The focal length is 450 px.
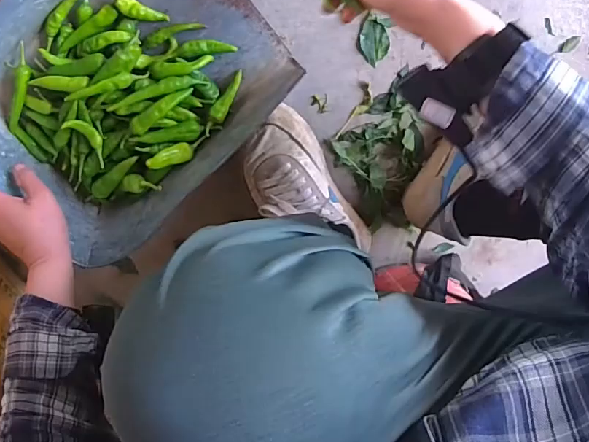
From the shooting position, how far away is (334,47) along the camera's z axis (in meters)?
0.479

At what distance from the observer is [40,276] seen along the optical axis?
366mm

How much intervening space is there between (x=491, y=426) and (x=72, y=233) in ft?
1.454

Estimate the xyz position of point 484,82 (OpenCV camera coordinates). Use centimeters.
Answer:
(13.2, -9.5, 28.1)

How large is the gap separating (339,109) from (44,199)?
343 mm

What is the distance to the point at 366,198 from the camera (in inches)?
23.06

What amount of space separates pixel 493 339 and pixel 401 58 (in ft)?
1.131

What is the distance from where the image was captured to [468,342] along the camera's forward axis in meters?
0.277

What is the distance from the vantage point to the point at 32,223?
0.372 meters

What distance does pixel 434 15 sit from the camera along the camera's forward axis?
280 millimetres

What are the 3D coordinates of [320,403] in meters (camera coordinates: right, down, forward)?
(0.007, 0.059, 0.135)

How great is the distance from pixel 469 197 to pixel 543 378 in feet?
1.147

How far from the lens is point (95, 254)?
456 millimetres

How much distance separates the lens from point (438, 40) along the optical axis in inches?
11.71

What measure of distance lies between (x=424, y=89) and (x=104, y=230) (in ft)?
1.267

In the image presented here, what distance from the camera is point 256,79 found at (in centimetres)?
48.3

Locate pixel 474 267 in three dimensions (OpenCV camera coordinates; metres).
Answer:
(0.294, 0.082, 0.693)
